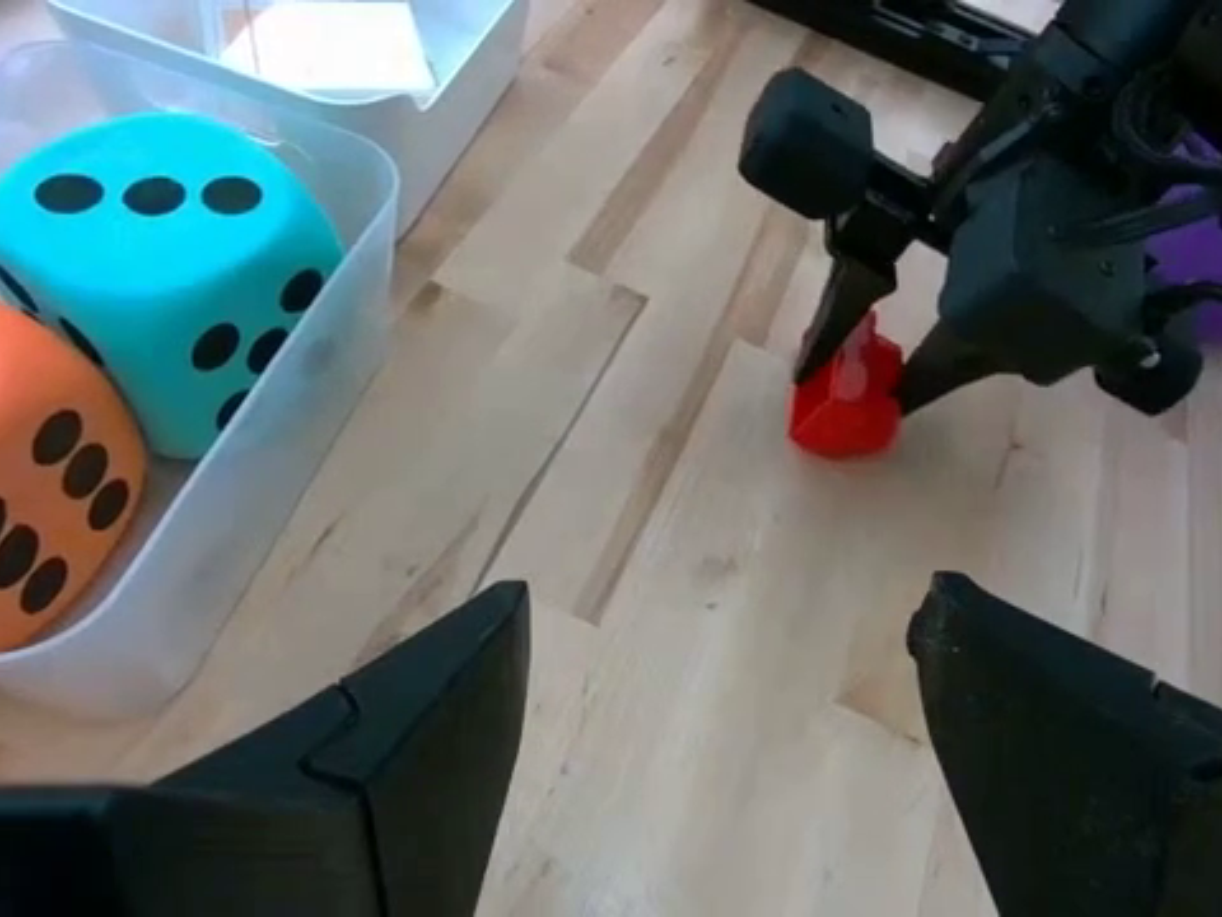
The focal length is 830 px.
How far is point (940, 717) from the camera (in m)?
0.096
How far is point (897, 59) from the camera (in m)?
0.530
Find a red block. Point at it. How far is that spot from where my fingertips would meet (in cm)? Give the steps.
Where the fingertips would meet: pixel (724, 610), depth: about 11.0 cm
Red block: pixel (843, 411), depth: about 33.0 cm
Ahead = object depth - fingertip depth = 33.0 - 11.0 = 22.0 cm
Right of the fingertips: about 6.8 cm
Down from the fingertips: about -4.1 cm
Straight-line distance = sqrt(ahead^2 + right^2 + down^2) = sqrt(22.0^2 + 6.8^2 + (-4.1)^2) = 23.4 cm
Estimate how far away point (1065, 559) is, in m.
0.348
